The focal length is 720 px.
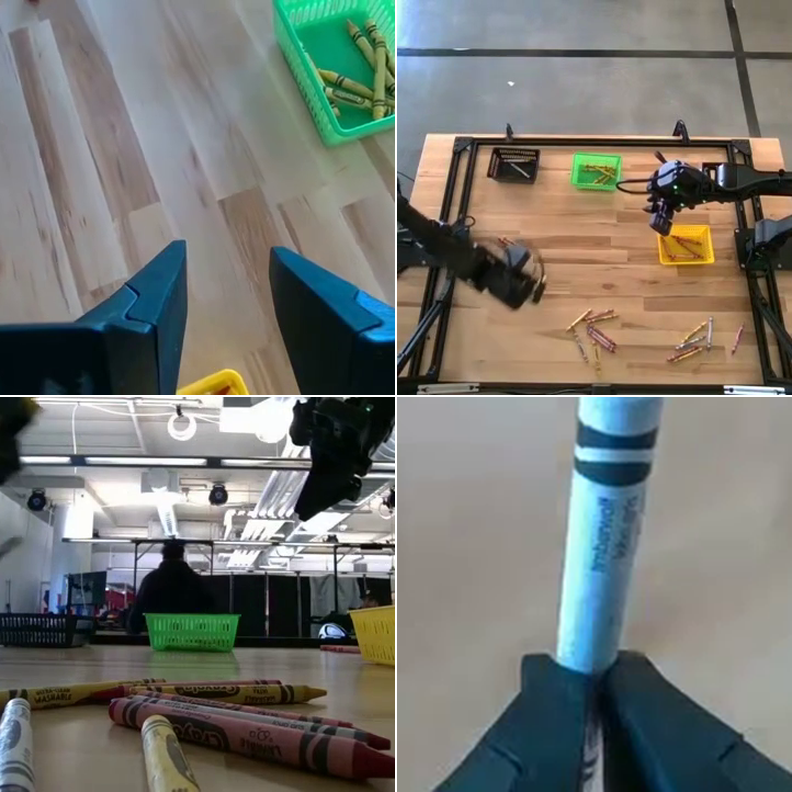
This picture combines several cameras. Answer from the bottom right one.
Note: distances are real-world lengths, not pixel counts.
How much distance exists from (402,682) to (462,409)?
6.7 cm

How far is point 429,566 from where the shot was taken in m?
0.17

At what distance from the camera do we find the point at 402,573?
168mm

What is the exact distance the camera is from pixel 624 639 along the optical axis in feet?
0.64

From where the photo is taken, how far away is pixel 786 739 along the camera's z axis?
0.22 metres

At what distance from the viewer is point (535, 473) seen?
0.18 m

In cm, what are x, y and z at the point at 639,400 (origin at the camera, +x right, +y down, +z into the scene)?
(0.5, -2.1, 7.7)

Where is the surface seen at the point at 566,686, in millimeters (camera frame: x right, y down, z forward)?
(-4, 11, 91)

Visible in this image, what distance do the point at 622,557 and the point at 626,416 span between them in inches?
0.74

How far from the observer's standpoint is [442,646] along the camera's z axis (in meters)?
0.17

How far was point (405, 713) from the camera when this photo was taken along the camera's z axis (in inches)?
6.74

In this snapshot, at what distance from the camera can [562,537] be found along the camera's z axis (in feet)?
0.60

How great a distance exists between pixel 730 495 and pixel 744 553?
17 millimetres

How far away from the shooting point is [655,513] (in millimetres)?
194

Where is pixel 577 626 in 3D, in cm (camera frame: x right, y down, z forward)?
(-0.2, 0.4, 9.4)
